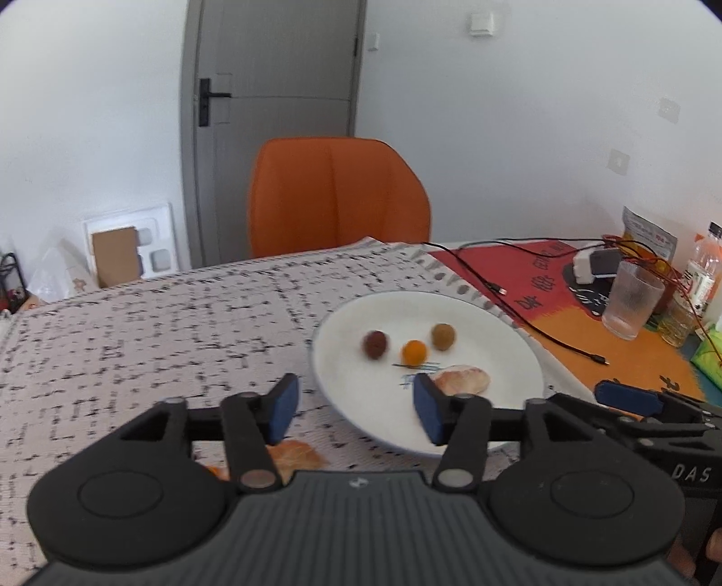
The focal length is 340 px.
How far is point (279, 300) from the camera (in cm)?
38.9
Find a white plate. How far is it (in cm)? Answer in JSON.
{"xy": [497, 325], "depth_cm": 32.8}
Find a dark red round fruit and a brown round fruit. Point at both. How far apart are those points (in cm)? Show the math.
Dark red round fruit: at (375, 344), depth: about 30.4 cm
Brown round fruit: at (442, 336), depth: about 32.7 cm
Difference across the image: about 6.9 cm
Depth difference = 32.7 - 30.4 = 2.3 cm
Distance = sqrt(difference across the image^2 + depth difference^2) = sqrt(6.9^2 + 2.3^2) = 7.3 cm
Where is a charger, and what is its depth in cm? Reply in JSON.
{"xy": [591, 264], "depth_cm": 51.4}
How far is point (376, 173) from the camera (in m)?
0.81
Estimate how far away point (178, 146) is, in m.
1.26
